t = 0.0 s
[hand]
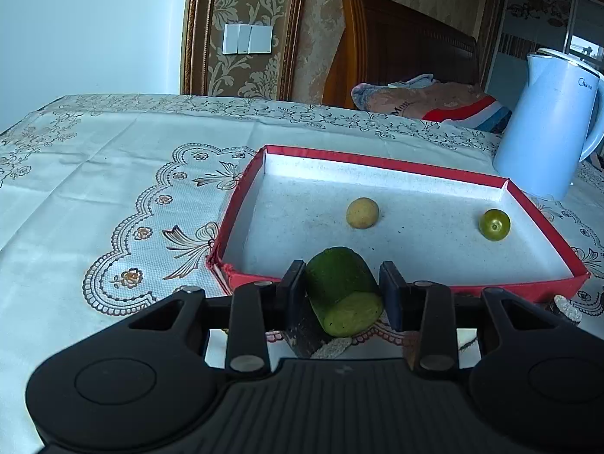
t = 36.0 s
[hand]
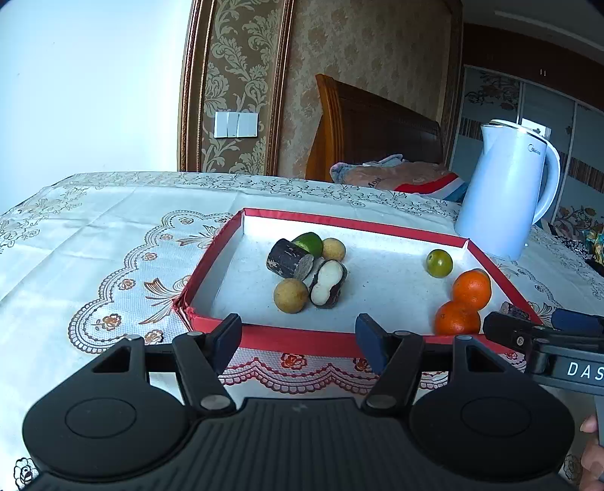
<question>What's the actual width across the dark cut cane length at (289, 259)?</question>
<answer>roughly 4.2 centimetres</answer>
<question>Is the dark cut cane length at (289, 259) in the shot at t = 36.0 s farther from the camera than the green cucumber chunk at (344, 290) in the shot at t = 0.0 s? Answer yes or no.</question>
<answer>yes</answer>
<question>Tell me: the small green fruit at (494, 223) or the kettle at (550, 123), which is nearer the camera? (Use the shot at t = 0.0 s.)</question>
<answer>the small green fruit</answer>
